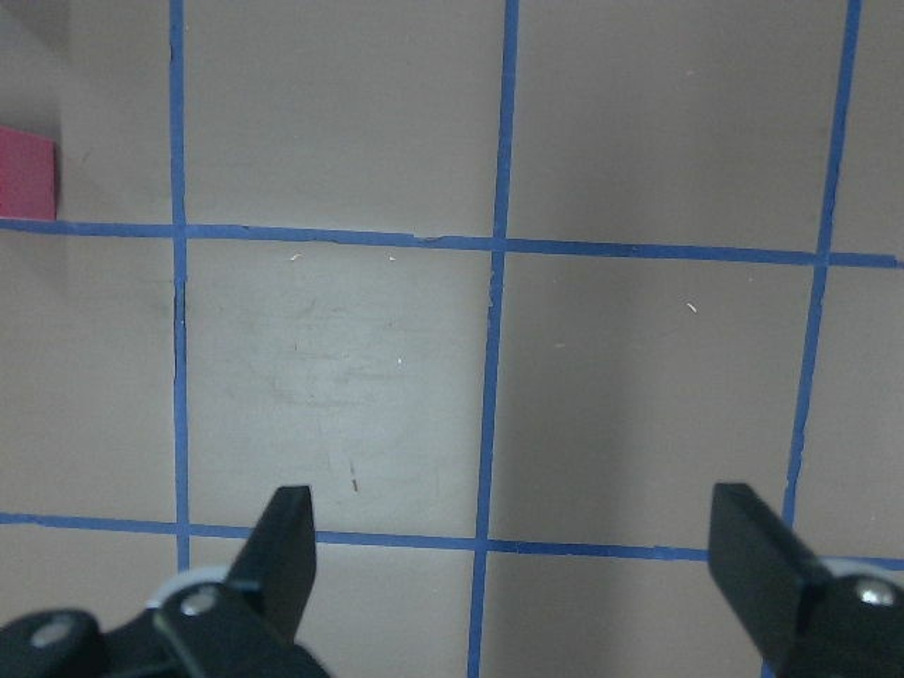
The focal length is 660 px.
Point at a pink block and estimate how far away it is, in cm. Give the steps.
Location: (24, 171)
Endpoints: (28, 132), (28, 219)
Apparent span = 219 - 132 = 87 px
Actual span ≈ 6.1 cm
Depth = focal length × actual span / apparent span = 660 × 6.1 / 87 = 46.3 cm
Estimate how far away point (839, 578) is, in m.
0.104
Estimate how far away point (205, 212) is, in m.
0.494
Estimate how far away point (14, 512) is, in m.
0.531
